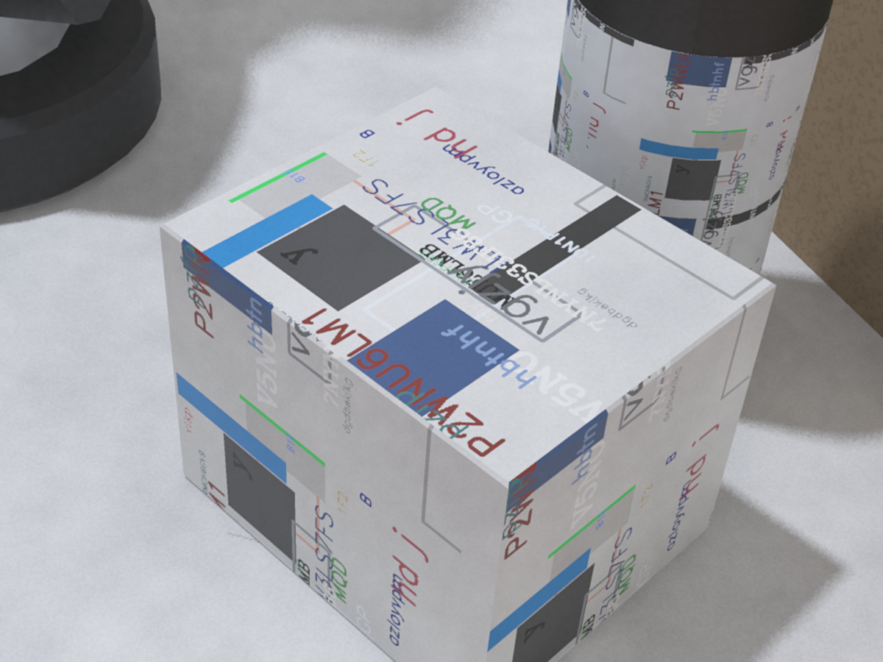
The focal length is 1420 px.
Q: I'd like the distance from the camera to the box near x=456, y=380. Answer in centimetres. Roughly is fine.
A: 30 centimeters
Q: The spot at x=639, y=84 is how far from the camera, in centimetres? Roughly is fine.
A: 36 centimeters
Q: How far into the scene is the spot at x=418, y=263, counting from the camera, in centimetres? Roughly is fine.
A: 33 centimeters
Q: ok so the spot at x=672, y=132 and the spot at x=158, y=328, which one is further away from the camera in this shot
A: the spot at x=158, y=328
